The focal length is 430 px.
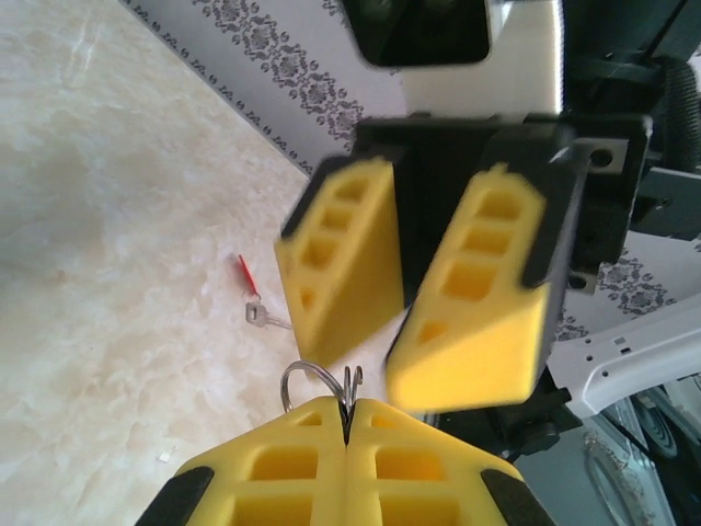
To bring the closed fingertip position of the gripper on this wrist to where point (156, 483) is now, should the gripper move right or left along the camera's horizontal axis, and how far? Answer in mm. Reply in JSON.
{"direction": "left", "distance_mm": 124}

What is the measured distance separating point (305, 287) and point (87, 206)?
339 millimetres

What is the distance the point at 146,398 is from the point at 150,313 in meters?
0.072

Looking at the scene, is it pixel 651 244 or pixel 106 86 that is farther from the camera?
pixel 651 244

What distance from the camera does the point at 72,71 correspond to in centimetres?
45.6

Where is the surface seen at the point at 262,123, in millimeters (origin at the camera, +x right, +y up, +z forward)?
(-135, 240, 721)

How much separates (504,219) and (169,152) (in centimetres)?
45.1

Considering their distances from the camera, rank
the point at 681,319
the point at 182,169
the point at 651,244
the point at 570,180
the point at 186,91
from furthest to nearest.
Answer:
the point at 651,244 → the point at 186,91 → the point at 182,169 → the point at 681,319 → the point at 570,180

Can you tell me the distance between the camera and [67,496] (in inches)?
9.73

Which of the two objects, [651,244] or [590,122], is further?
[651,244]

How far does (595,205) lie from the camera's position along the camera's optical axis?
0.437 ft

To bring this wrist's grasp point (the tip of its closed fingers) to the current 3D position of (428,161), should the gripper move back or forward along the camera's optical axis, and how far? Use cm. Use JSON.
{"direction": "forward", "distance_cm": 5.1}

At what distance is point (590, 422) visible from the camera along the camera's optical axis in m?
0.808

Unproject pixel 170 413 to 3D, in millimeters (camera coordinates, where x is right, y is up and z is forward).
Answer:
(-126, -107, 312)

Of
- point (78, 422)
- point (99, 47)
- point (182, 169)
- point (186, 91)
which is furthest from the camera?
point (186, 91)

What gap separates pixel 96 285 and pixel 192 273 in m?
0.085

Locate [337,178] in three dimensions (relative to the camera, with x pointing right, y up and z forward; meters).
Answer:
(-0.002, 0.027, 0.133)

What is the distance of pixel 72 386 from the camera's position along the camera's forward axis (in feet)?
0.927

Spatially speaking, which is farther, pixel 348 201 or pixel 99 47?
pixel 99 47

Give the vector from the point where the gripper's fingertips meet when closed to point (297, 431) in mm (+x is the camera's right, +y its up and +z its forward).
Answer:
(-9, 5, -18)

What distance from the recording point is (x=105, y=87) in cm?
47.5

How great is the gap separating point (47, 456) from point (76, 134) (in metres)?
0.297

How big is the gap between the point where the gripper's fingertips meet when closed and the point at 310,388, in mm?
327

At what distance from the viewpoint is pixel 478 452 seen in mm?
69

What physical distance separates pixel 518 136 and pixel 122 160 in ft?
1.359

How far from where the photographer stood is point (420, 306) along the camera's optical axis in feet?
0.320

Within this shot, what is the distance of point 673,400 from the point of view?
1.124 metres
